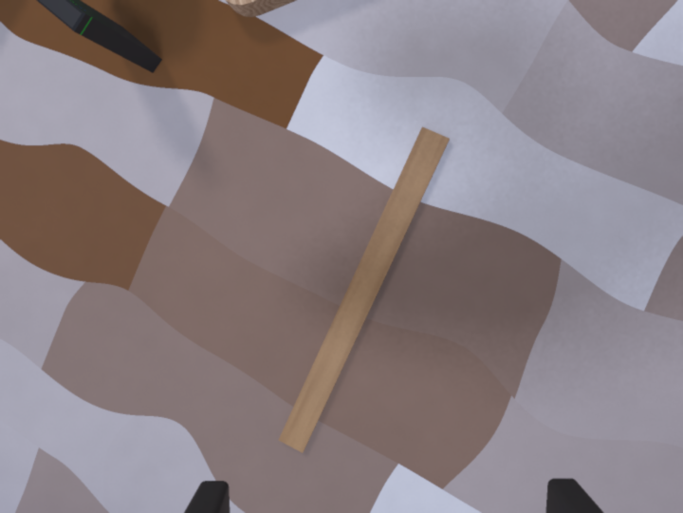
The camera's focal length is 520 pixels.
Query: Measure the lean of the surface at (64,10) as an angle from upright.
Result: about 90°
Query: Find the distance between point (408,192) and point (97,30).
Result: about 14.1 centimeters
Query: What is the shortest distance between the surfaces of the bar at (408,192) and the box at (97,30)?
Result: about 12.7 centimeters
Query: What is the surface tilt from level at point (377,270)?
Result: about 0°
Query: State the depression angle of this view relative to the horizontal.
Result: about 79°
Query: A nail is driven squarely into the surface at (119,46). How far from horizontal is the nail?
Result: about 0°
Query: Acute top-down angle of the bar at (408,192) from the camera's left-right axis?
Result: about 65°
